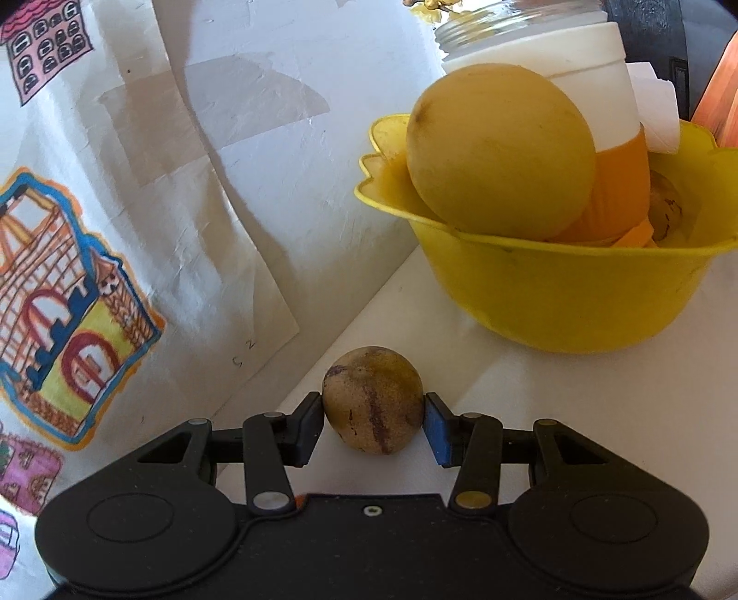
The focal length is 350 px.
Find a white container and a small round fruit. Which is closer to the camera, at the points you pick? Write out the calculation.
White container: at (590, 60), depth ≈ 7.6 cm
Small round fruit: at (372, 399), depth ≈ 12.7 cm
Comparison: 7.6 < 12.7
Closer to the camera: white container
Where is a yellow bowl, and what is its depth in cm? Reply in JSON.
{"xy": [567, 300], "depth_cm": 10.6}
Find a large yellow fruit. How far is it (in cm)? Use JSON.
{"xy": [500, 153], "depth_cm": 6.9}
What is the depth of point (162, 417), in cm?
13.8
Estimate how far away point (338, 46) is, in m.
0.153
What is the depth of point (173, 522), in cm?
4.2
